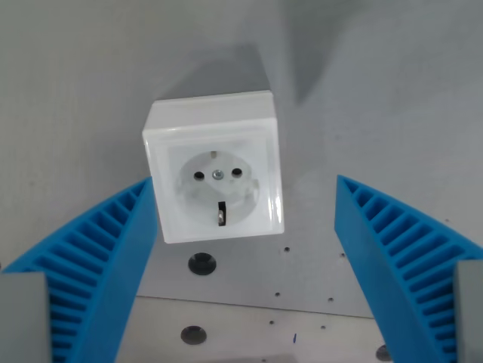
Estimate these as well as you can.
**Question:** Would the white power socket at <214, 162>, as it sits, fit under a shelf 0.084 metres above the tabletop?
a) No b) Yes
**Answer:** b

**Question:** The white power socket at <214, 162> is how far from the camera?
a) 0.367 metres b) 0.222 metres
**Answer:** b

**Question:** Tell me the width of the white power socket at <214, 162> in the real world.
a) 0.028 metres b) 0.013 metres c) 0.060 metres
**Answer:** c

